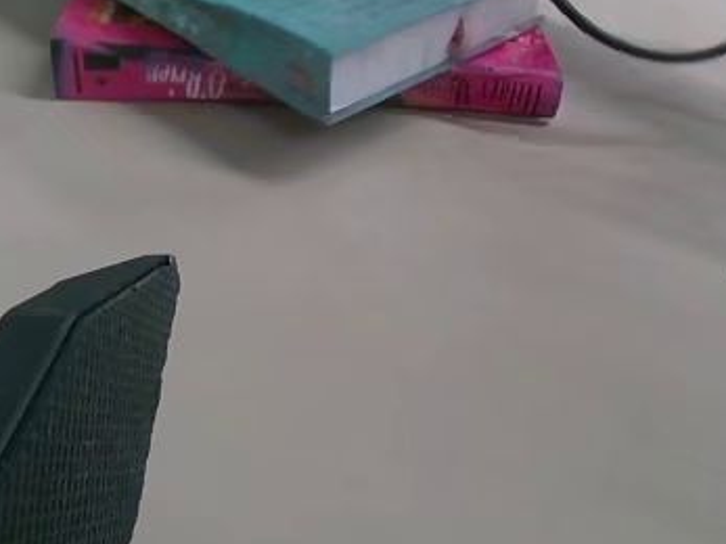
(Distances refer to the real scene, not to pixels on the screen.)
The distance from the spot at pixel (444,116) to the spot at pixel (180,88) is 121 mm.
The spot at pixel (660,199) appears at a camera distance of 347 mm.
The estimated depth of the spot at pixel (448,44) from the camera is 355 mm.
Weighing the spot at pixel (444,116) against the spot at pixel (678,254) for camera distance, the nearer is the spot at pixel (678,254).
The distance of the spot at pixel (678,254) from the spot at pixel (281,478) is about 185 mm.
